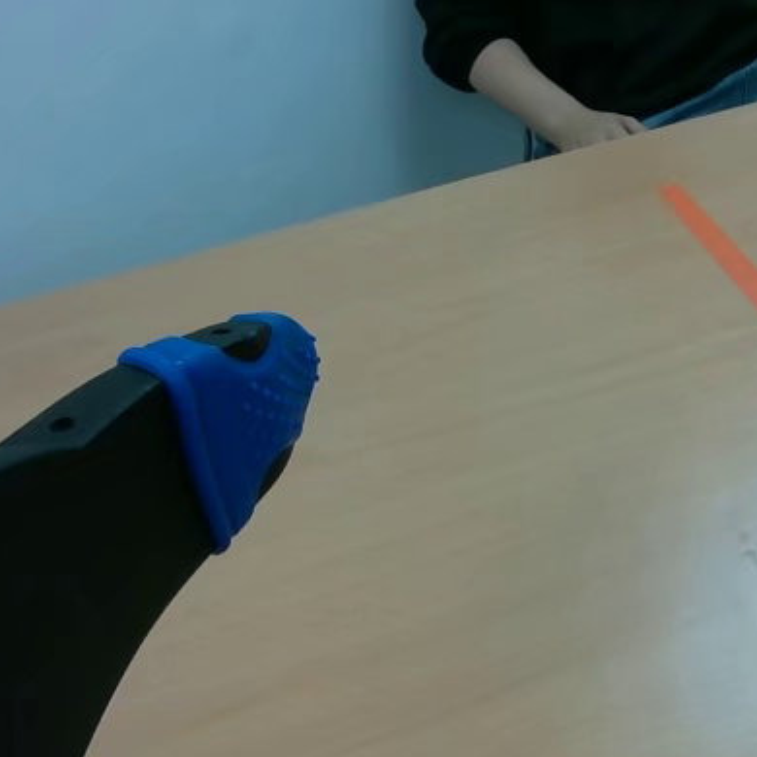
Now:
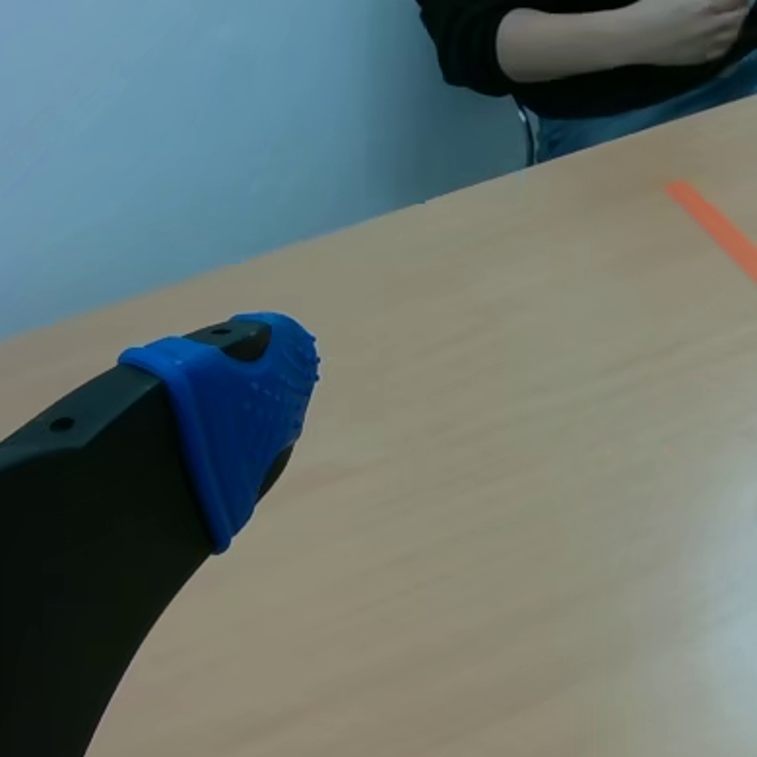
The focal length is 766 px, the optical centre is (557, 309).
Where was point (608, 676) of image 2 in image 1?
[572, 673]
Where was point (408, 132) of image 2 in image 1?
[406, 122]
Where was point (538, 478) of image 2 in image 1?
[514, 472]
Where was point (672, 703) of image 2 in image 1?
[634, 703]
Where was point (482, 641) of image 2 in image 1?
[447, 632]
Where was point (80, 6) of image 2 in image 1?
out of view
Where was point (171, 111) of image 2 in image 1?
[169, 87]
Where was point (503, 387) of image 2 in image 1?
[484, 380]
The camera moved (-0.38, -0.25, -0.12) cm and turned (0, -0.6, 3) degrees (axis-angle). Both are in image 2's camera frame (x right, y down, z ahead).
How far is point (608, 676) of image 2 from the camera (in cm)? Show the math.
Same point in image 1: (572, 673)
Lens distortion: small
Corrected for the turn = (572, 673) rotated by (0, 0.6, -3) degrees = (599, 672)
Shift in x = 599 − 608 = -9 px, too small to triangulate
Estimated depth ≈ 31.4 cm
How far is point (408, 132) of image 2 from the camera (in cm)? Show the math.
Same point in image 1: (406, 122)
Lens distortion: small
Corrected for the turn = (406, 122) rotated by (0, 0.6, -3) degrees = (405, 130)
Shift in x = 405 − 408 = -3 px, too small to triangulate
Estimated depth ≈ 104.2 cm
